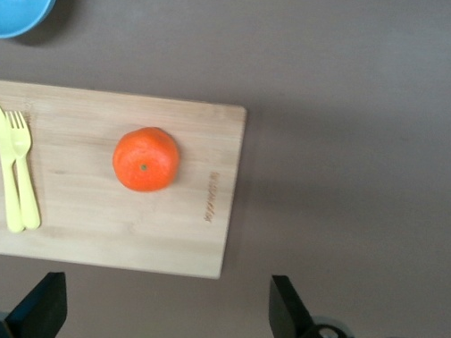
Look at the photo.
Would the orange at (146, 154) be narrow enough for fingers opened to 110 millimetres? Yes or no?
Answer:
yes
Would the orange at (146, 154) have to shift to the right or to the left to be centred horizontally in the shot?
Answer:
right
